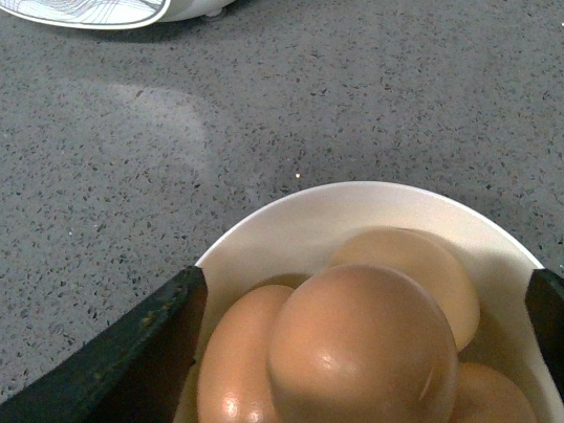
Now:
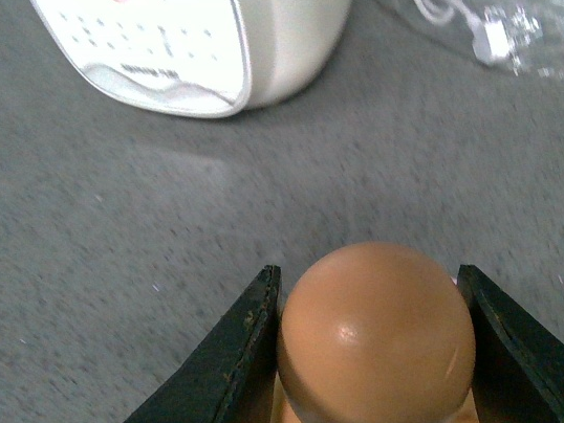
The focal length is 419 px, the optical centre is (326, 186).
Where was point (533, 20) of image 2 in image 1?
out of view
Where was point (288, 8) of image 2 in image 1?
out of view
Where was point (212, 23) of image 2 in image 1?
out of view
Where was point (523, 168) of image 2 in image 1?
[517, 65]
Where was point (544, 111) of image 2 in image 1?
[541, 1]
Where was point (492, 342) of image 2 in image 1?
on the gripper
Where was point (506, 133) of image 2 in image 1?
[496, 28]
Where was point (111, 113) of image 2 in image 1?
[25, 40]
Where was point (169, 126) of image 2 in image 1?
[93, 49]
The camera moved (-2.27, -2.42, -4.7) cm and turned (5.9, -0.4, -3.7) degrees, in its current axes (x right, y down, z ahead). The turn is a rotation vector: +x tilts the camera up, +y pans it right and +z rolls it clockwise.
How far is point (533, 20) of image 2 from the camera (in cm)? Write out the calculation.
Match in image 1: out of view, so can't triangulate
Estimated depth ≈ 33.6 cm
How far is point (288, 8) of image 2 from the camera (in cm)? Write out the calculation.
Match in image 1: out of view, so can't triangulate
Estimated depth ≈ 26.1 cm
